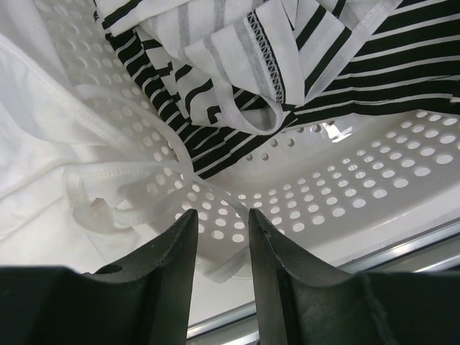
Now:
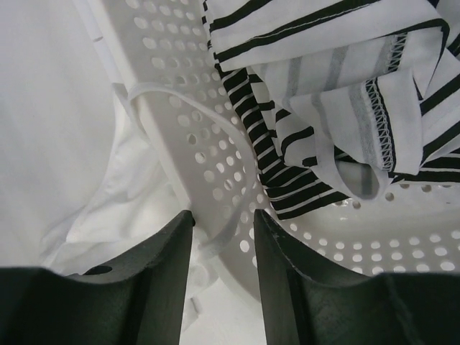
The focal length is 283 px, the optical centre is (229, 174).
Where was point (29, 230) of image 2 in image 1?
out of view
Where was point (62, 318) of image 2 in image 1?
on the gripper
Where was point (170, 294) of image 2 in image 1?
on the gripper
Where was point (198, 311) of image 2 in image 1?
hidden
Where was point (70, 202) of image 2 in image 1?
out of view
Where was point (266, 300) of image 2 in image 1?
on the gripper
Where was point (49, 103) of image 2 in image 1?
out of view
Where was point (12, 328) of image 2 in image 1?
on the gripper
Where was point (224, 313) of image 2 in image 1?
hidden
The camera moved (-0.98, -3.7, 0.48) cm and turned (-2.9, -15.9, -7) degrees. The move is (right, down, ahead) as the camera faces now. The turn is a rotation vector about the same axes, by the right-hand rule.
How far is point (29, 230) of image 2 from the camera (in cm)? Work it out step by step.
In image 1: out of view, so can't triangulate
Depth ≈ 37.2 cm
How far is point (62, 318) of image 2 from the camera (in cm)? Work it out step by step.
In image 1: it moves with the camera, so can't triangulate
Depth ≈ 3.6 cm
